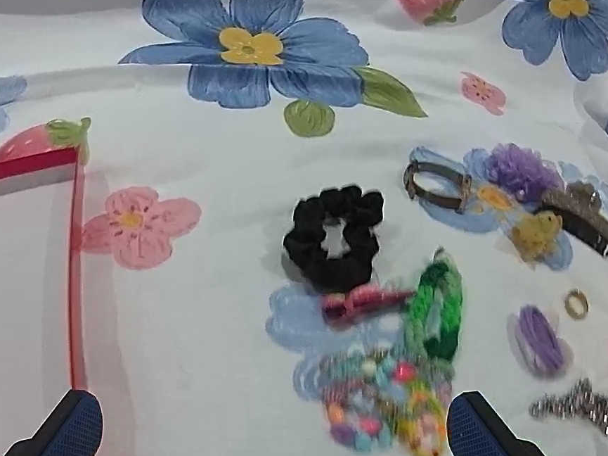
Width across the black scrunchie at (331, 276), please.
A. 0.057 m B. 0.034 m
A. 0.057 m
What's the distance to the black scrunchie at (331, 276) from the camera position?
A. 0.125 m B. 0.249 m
B. 0.249 m
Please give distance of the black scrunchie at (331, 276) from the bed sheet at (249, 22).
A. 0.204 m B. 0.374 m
B. 0.374 m
